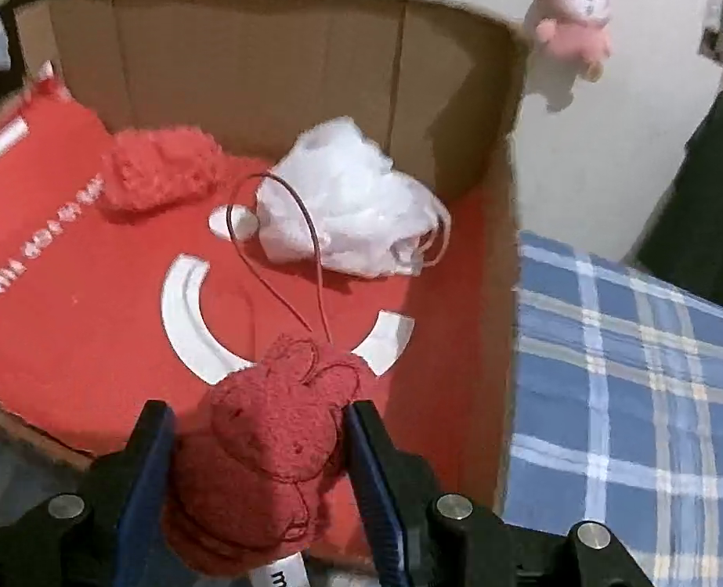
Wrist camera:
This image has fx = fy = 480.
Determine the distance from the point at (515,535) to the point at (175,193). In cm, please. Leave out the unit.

27.3

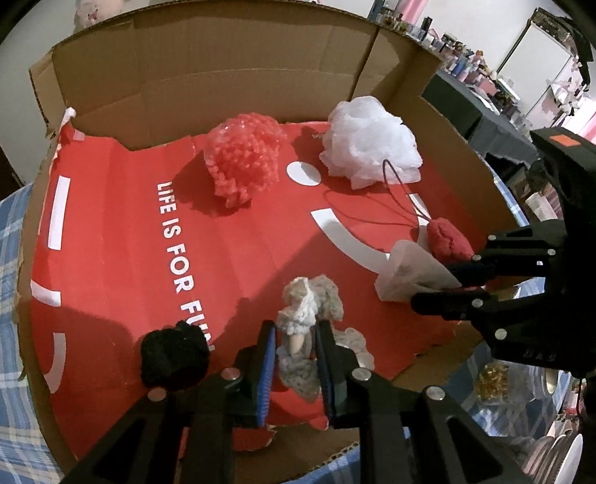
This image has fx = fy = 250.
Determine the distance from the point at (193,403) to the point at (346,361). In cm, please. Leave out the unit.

5.9

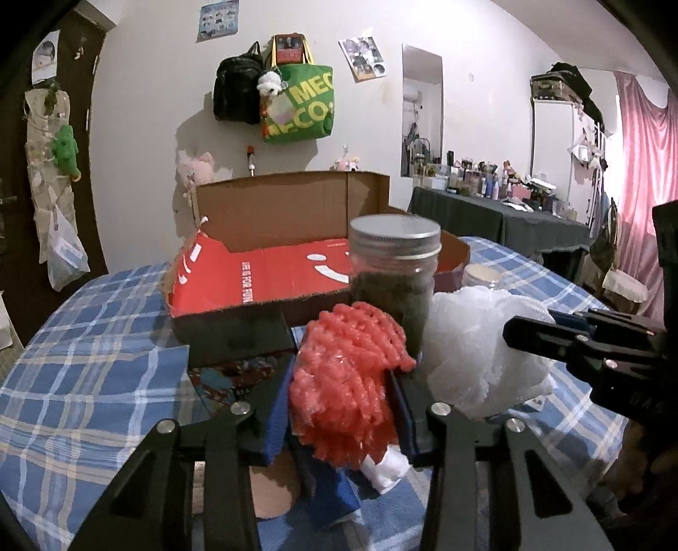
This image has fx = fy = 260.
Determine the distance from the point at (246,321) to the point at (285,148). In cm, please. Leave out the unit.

122.7

